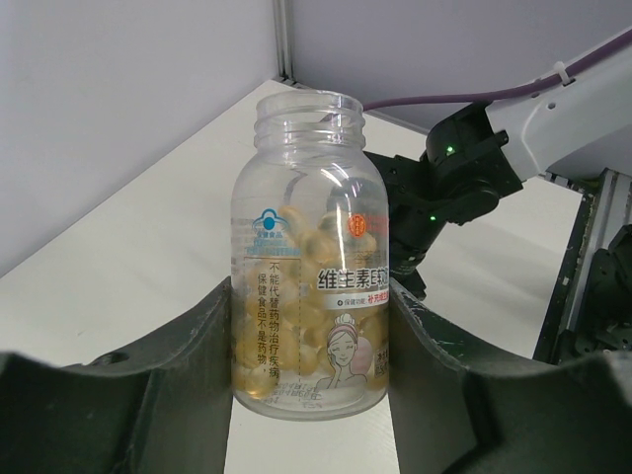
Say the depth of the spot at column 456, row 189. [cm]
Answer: ~32.0cm
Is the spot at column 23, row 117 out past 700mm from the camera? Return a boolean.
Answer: false
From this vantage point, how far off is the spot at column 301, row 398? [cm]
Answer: ~10.6cm
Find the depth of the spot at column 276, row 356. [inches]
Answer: ~4.2in
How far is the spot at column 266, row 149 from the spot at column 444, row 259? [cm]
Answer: ~52.2cm
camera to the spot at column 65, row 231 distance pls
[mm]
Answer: ~624mm
